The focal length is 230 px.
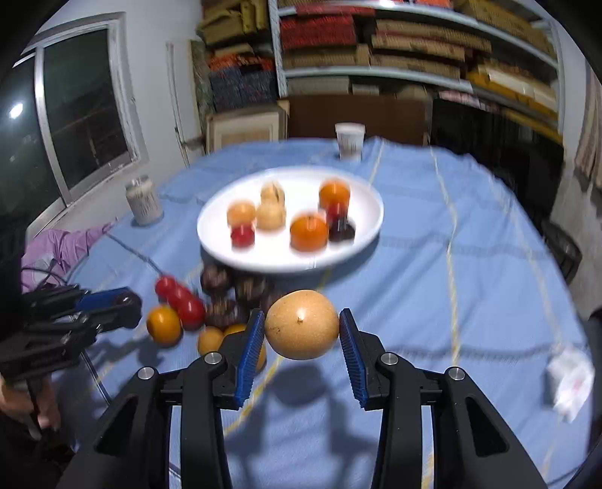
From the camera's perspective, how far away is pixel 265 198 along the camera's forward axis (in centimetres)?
34.9

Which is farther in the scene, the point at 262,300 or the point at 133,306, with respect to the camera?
the point at 262,300

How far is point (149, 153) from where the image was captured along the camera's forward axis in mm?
1147

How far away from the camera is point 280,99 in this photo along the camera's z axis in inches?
48.91

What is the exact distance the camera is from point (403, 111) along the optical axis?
103.5 cm

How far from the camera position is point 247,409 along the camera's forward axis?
0.495ft

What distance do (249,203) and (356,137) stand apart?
0.330 meters

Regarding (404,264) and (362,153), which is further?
(362,153)

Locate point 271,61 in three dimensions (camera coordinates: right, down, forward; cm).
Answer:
(-22.7, -141.9, 122.9)

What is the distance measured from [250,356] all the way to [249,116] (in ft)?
5.239

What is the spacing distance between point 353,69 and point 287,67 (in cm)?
40.9

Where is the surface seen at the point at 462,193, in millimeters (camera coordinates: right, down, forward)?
(322, -128, 371)

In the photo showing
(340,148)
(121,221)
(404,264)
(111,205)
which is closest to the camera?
(404,264)

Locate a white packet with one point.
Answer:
[572,380]

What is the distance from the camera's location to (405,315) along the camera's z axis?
206mm

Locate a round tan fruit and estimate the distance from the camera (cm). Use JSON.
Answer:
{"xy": [301, 330], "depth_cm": 10.5}

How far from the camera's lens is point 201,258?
29.9 cm

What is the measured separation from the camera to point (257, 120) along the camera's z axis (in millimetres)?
1303

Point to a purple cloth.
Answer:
[63,245]

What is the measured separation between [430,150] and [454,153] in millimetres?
658
